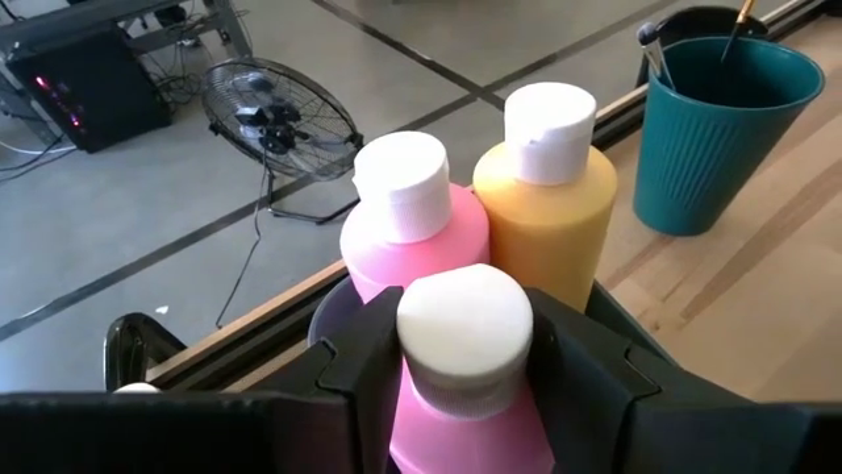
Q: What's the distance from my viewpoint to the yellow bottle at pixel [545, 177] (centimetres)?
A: It's roughly 13.5 centimetres from the lens.
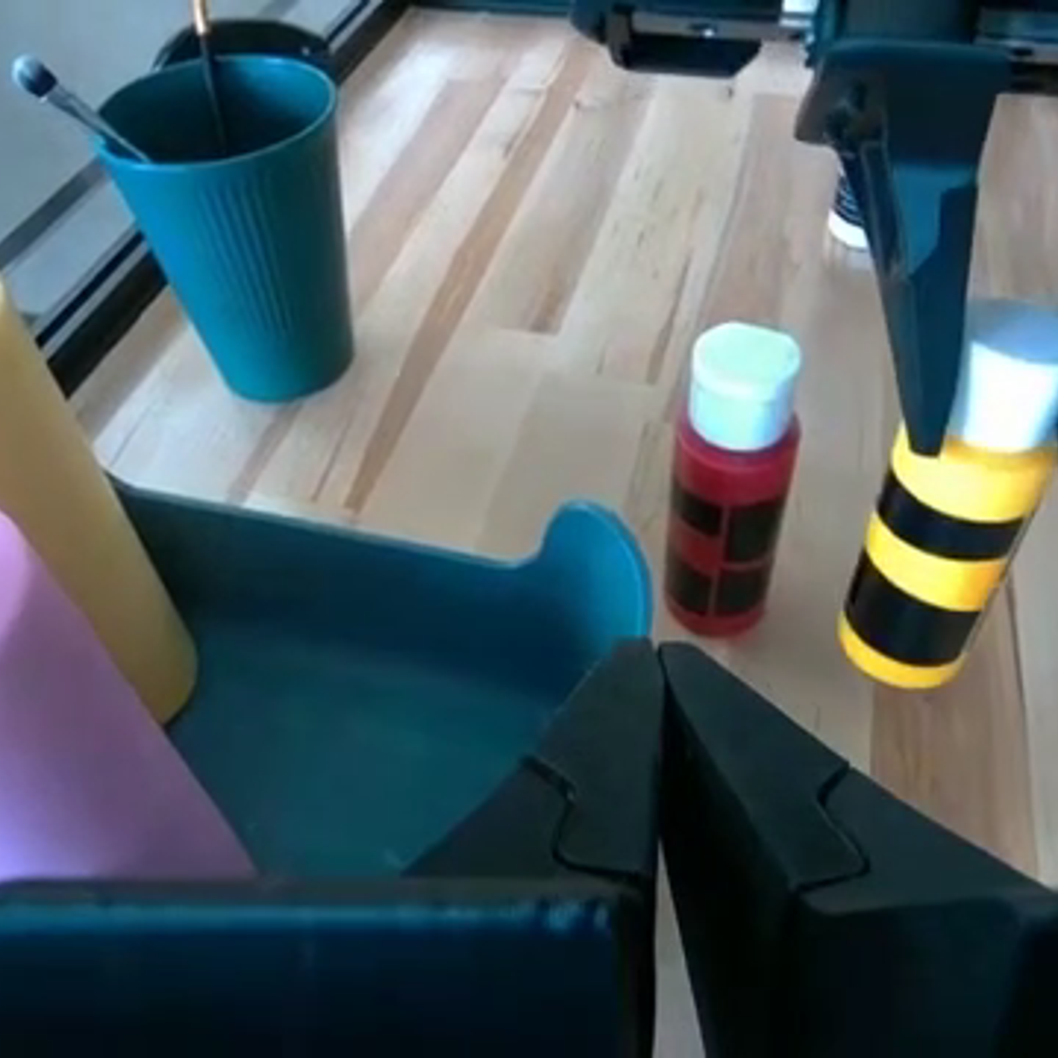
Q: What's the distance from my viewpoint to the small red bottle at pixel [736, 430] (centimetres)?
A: It's roughly 23.9 centimetres from the lens.
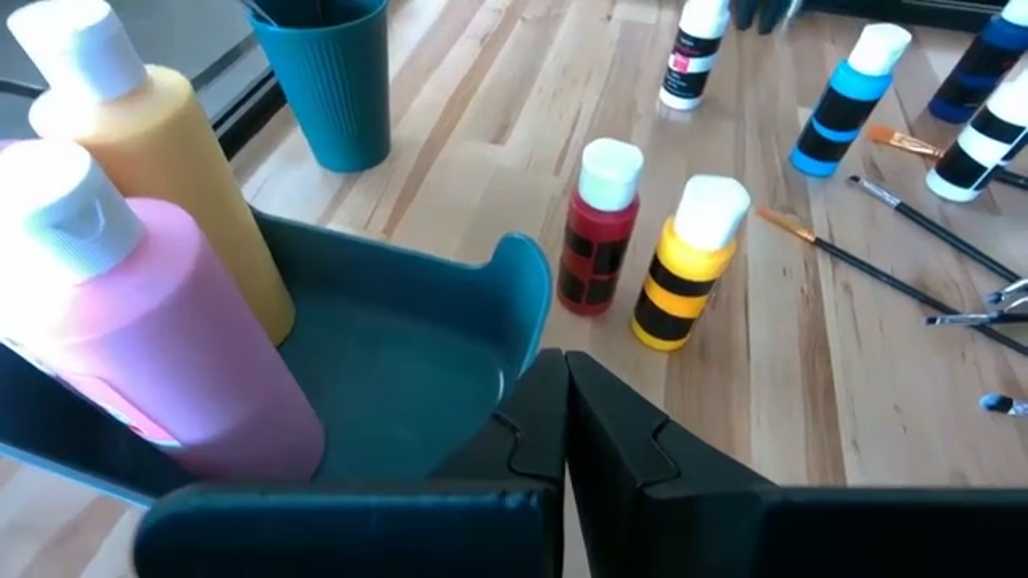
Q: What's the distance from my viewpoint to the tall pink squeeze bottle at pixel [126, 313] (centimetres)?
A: It's roughly 12.6 centimetres from the lens.
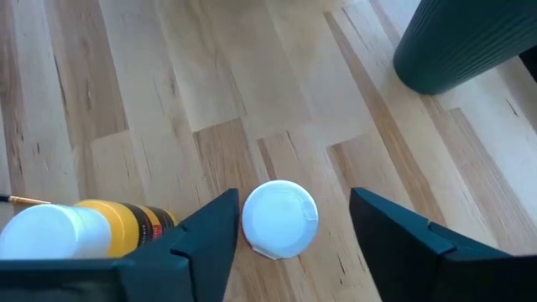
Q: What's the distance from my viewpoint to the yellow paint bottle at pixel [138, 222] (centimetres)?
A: It's roughly 13.1 centimetres from the lens.
